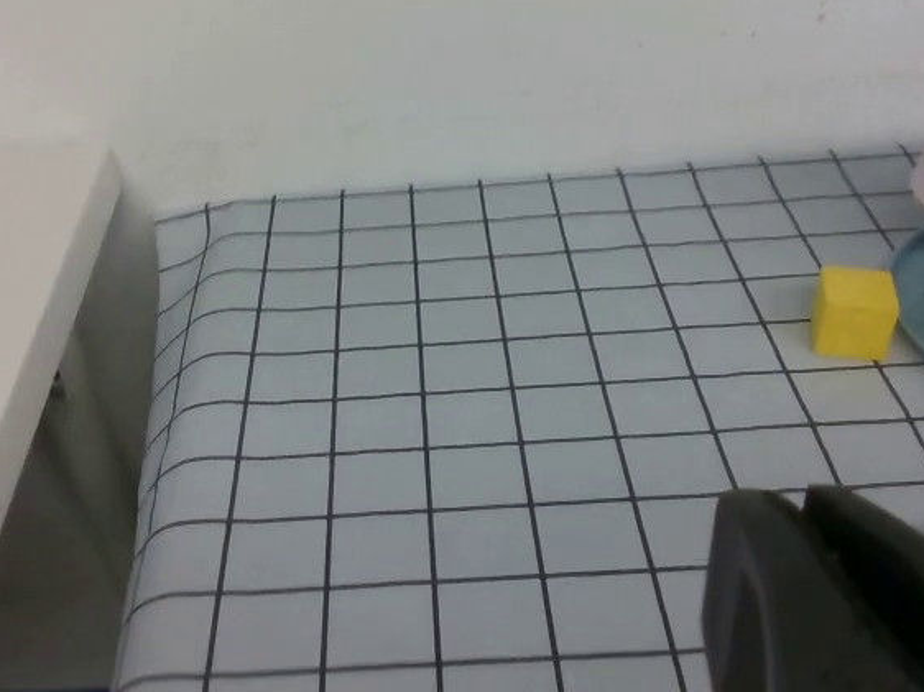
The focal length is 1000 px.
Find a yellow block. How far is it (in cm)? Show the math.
Location: (855, 309)
Edge pixels: (851, 358), (860, 269)
Apparent size = sqrt((860 - 851)**2 + (358 - 269)**2) = 89 px
Actual size ~ 5.0 cm
Depth = focal length * actual size / apparent size = 1000 * 5.0 / 89 = 56.2 cm
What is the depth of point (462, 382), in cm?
57.4
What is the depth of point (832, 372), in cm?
56.2
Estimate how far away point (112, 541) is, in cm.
88.5
